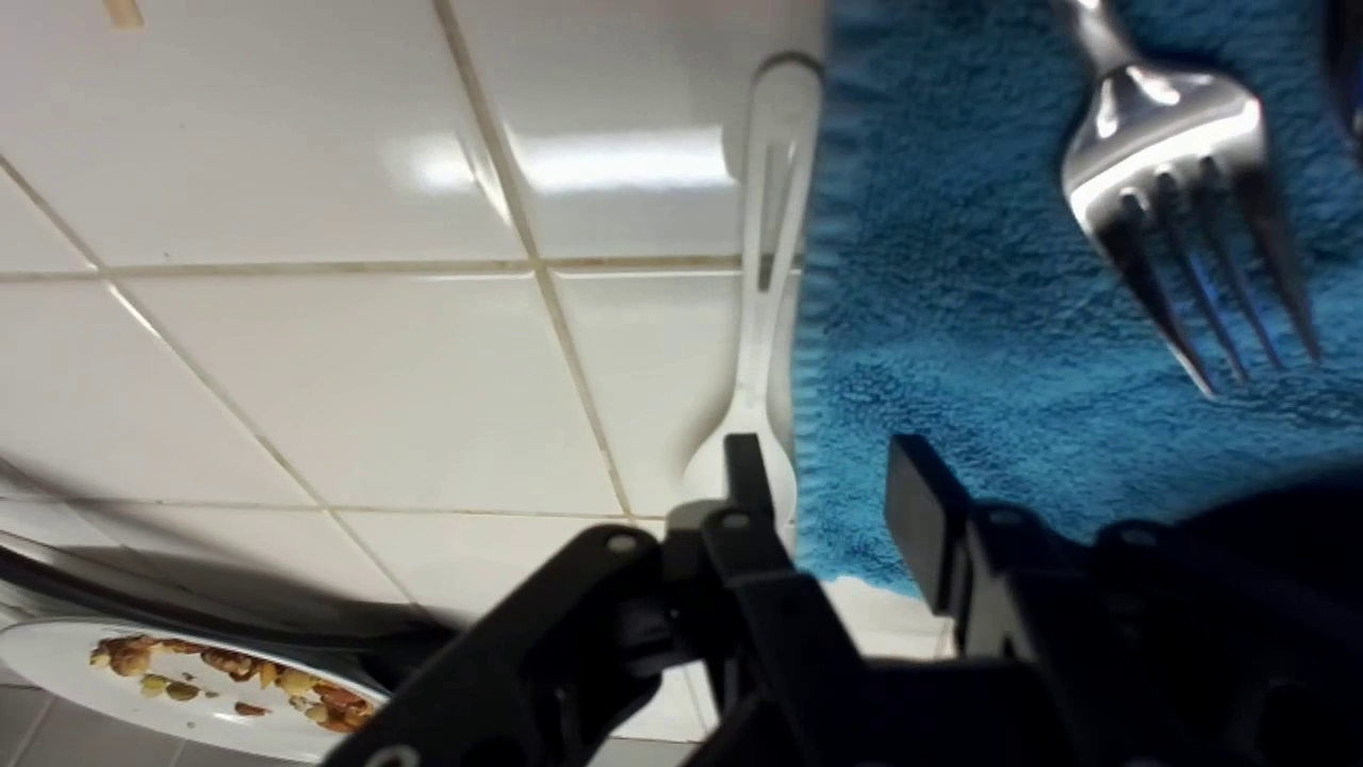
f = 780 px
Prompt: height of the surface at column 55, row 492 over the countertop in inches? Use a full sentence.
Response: The surface at column 55, row 492 is 0.0 inches above the countertop.

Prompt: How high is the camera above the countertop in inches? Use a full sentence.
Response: The lens's height over the countertop is 4.9 inches.

